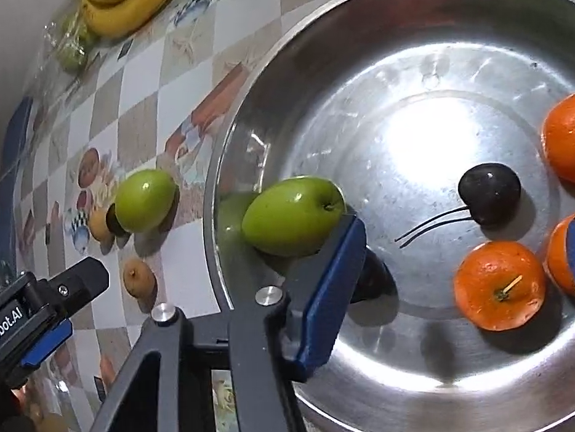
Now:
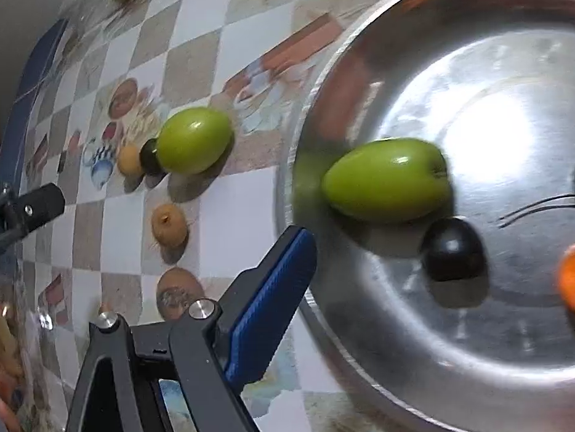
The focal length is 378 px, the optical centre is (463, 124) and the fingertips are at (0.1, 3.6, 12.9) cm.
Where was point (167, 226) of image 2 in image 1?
[136, 280]
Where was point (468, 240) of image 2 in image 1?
[363, 264]
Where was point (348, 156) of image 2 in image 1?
[258, 198]
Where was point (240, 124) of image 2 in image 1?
[181, 179]
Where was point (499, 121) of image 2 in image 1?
[392, 143]
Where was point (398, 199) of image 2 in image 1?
[296, 234]
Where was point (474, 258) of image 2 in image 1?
[373, 280]
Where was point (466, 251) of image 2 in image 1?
[362, 274]
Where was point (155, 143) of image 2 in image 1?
[114, 207]
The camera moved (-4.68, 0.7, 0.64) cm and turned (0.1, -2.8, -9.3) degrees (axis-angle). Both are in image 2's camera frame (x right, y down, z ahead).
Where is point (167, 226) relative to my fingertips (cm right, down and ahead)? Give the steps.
In image 1: (136, 280)
Lens distortion: too large to triangulate
Depth ≈ 16.5 cm
Right of the camera ≈ -17.3 cm
Down from the camera ≈ 6.0 cm
Offset = (right, down, depth) - fingertips = (-17.3, 6.0, 16.5) - (0.1, 3.6, 12.9) = (-17.4, 2.4, 3.6) cm
Would the fingertips close on that exact spot? no
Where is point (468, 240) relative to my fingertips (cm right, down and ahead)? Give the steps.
In image 1: (363, 264)
Lens distortion: too large to triangulate
Depth ≈ 14.7 cm
Right of the camera ≈ 0.2 cm
Down from the camera ≈ 4.7 cm
Offset = (right, down, depth) - fingertips = (0.2, 4.7, 14.7) - (0.1, 3.6, 12.9) = (0.1, 1.1, 1.8) cm
Would the fingertips close on that exact spot? maybe
